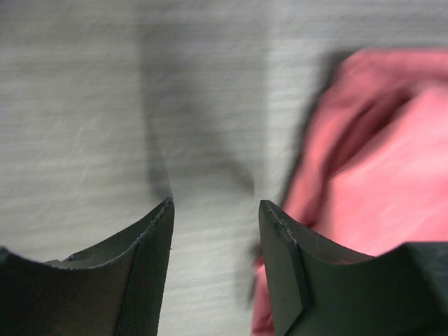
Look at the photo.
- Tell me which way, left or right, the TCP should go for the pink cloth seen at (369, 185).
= right
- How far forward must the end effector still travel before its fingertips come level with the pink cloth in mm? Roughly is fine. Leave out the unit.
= 13
